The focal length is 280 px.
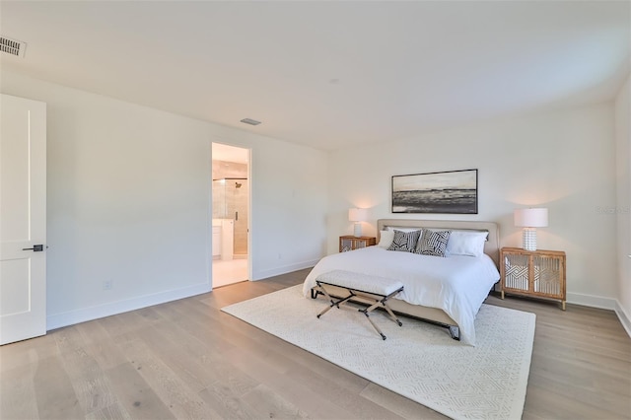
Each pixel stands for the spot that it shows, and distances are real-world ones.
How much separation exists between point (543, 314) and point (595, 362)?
121cm

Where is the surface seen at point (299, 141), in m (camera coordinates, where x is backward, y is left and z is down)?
(-5.76, 0.34, -1.43)

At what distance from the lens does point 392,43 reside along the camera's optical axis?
2.32 metres

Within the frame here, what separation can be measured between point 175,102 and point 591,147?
561 centimetres

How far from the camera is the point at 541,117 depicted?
408cm

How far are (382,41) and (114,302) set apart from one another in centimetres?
421

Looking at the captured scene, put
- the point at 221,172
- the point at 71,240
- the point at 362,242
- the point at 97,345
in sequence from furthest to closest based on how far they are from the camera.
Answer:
the point at 221,172
the point at 362,242
the point at 71,240
the point at 97,345

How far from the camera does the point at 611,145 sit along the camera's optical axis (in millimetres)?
3615

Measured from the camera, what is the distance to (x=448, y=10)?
192cm

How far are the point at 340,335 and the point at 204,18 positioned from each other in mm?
3043

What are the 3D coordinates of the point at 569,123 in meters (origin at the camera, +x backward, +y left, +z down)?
(-3.89, -3.58, -1.22)

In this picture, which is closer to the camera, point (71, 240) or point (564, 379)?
point (564, 379)

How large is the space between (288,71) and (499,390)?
10.6 ft

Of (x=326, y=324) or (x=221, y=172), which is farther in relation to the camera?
(x=221, y=172)

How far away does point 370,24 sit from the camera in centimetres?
207

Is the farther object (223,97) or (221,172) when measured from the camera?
(221,172)

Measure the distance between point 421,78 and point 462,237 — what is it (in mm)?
2535

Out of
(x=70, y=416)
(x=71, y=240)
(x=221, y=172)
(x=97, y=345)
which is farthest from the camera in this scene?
(x=221, y=172)

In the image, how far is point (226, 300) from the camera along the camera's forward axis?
405 cm

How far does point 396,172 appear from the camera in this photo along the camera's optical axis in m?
5.58

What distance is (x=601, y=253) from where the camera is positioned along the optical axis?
369 centimetres

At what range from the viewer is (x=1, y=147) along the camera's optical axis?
2688 millimetres

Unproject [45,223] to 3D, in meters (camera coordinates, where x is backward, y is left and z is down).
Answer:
(-2.95, 2.88, 0.14)
